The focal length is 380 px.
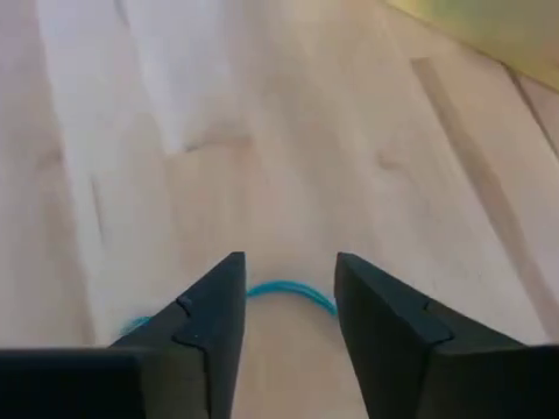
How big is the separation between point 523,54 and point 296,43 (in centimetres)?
11.0

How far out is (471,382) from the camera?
5.2 cm

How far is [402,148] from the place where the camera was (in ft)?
0.594

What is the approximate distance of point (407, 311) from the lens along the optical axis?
72 mm

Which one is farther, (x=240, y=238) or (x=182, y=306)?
(x=240, y=238)

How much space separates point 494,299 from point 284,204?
3.82 inches

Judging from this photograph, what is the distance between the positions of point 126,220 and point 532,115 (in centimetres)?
19.9

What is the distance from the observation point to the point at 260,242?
6.56 inches

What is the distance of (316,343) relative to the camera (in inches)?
6.13

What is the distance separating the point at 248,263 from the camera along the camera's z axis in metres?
0.164

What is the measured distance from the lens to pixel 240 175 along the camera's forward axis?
6.90 inches

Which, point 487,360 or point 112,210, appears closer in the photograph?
point 487,360

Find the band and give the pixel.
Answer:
(287, 286)

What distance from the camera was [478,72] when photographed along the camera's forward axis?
0.636 ft

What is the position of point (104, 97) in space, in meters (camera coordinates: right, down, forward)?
(-0.088, -0.056, 0.185)

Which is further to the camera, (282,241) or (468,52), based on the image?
(468,52)

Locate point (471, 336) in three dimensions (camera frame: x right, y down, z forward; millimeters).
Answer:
(31, 21, 64)

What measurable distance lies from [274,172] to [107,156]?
0.260ft
